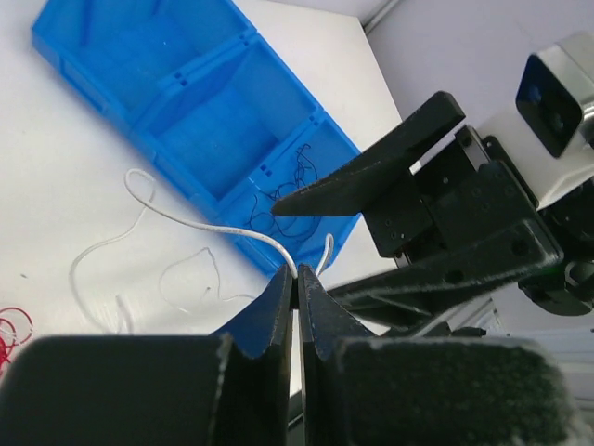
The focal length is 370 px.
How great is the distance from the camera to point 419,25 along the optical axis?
86.2 cm

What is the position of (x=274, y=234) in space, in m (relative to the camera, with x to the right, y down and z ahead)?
(-0.040, 0.009, 0.584)

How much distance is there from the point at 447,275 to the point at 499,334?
83.1 cm

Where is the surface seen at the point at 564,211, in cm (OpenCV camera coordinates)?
(16.6, -1.1, 22.5)

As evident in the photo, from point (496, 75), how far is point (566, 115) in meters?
0.728

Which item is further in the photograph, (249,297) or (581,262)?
(249,297)

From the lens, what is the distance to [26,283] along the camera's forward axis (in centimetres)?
39.1

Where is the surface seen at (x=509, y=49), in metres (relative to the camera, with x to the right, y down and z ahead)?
(0.430, -0.366, 0.737)

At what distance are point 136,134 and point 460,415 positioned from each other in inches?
19.49

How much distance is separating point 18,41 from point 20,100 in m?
0.083

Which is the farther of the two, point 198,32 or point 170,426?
point 198,32

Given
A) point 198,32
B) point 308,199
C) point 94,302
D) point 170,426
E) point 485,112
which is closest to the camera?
point 170,426

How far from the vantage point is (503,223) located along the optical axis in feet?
0.613

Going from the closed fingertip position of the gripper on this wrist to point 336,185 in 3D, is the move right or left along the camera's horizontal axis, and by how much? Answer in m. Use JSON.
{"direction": "right", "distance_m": 0.024}

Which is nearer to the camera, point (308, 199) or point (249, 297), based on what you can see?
point (308, 199)

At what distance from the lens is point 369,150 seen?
22.1 centimetres

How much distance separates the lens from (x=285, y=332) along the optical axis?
0.260 ft

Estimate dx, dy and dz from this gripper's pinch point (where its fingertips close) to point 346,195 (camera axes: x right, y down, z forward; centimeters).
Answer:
(3.2, -3.9, 8.7)

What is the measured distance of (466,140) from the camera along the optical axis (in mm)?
211

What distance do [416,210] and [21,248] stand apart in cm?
41.7

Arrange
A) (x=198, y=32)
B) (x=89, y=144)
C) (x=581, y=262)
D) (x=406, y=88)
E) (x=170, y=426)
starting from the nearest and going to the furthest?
1. (x=170, y=426)
2. (x=581, y=262)
3. (x=89, y=144)
4. (x=198, y=32)
5. (x=406, y=88)

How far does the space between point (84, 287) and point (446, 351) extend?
47.2 cm

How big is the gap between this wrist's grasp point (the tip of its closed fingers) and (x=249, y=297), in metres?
0.399

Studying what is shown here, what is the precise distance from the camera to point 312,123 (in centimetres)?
55.1

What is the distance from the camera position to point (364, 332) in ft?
0.259

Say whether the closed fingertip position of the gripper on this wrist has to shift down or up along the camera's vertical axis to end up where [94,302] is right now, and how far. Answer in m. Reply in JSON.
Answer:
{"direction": "down", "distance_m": 0.069}

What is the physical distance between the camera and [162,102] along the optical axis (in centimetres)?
43.0
